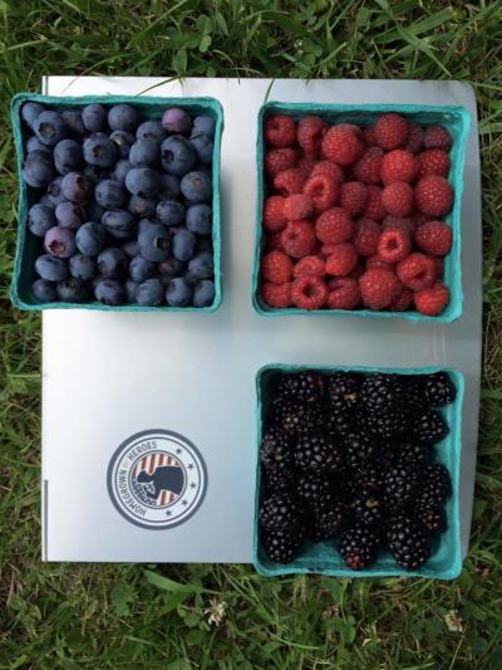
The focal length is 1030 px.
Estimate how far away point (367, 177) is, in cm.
54.4
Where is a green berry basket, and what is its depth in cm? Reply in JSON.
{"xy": [363, 120], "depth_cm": 55.4}
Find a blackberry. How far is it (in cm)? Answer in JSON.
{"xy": [408, 542], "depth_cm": 53.8}
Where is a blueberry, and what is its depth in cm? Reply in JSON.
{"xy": [177, 155], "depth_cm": 53.0}
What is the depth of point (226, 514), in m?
0.588
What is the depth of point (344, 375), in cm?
54.9
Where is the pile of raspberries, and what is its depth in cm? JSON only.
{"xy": [355, 214], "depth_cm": 54.1}
